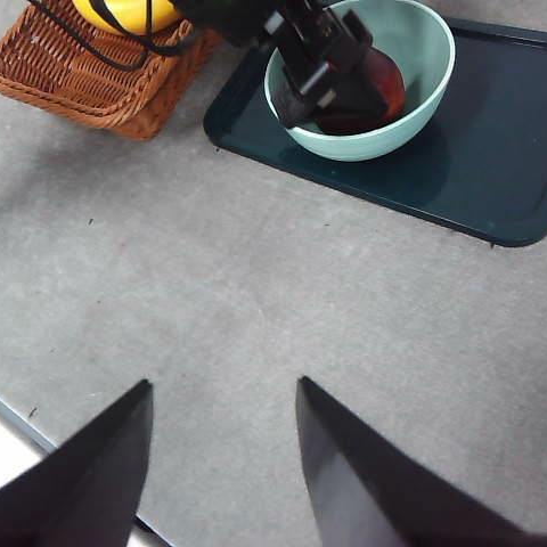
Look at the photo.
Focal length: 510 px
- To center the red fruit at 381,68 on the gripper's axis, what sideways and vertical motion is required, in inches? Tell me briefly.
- You'd move 4.0 in to the right and 2.9 in up.
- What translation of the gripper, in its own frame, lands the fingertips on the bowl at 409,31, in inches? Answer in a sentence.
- It's 5.0 in to the right, 3.8 in up and 11.1 in forward in the gripper's frame.
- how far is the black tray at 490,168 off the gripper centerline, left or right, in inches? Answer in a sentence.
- The side-to-side move that centers the gripper on the black tray at 490,168 is 6.8 in to the right.
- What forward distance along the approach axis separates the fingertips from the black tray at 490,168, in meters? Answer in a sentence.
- The axial distance from the jaws to the black tray at 490,168 is 0.231 m.
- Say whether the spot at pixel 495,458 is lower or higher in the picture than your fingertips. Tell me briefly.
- The spot at pixel 495,458 is lower in the picture.
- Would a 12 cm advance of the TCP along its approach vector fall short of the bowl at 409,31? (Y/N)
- Y
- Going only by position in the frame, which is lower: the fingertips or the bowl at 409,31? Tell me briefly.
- In the frame, the fingertips appear lower than the bowl at 409,31.
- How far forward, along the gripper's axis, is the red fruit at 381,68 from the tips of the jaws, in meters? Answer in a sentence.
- The axial distance from the jaws to the red fruit at 381,68 is 0.249 m.
